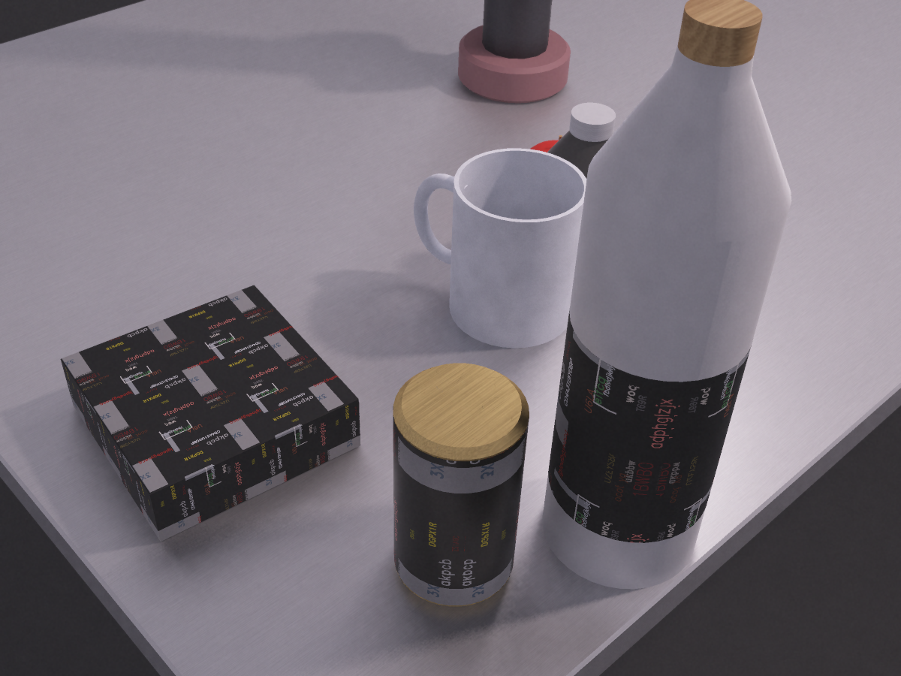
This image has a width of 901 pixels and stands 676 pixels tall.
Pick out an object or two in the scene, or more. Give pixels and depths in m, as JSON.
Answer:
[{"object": "bottle", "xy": [664, 307], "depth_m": 0.465}, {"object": "can", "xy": [457, 481], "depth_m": 0.511}]

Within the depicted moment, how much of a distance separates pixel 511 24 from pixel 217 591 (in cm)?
59.2

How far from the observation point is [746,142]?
435 mm

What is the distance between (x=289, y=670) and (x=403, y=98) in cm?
59.4

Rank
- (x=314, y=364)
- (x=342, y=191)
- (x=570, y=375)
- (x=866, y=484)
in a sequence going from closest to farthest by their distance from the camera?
(x=570, y=375), (x=314, y=364), (x=342, y=191), (x=866, y=484)

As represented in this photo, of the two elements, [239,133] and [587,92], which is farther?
[587,92]

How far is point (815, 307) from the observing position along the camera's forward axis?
783mm

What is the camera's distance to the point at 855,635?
1.668m

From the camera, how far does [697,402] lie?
50.3 cm

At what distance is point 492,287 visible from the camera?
71.0cm

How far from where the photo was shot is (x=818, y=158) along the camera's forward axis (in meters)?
0.939

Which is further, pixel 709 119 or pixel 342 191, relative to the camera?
pixel 342 191

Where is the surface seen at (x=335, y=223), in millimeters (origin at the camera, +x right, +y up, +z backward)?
(-89, 89, -845)

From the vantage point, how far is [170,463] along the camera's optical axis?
1.959ft

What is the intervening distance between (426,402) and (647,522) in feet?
0.436

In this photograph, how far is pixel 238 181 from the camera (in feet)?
2.905

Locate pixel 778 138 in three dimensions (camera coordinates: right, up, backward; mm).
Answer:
(291, 176, -963)

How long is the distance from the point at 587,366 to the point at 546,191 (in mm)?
265
